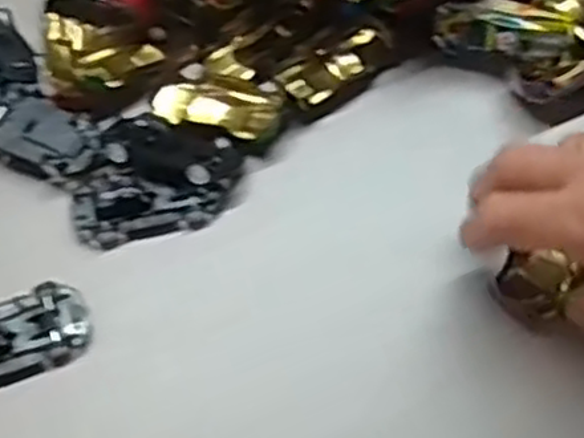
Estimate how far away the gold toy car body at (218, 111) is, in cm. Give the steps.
Edges: (162, 87), (284, 129)
Real span ≈ 6.0 cm
Span in the image = sqrt((284 - 162)^2 + (129 - 87)^2) = 129 px
Focal length ≈ 890 px
Depth = focal length * real span / span in the image = 890 * 6.0 / 129 = 41.4 cm
